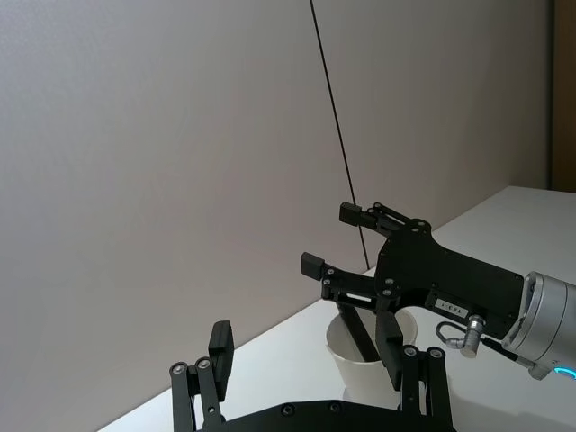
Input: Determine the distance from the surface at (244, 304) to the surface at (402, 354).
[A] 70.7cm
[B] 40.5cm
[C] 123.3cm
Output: [B] 40.5cm
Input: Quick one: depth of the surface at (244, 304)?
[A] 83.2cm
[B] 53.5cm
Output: [B] 53.5cm
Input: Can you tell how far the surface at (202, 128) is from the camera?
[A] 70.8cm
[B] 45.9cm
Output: [B] 45.9cm
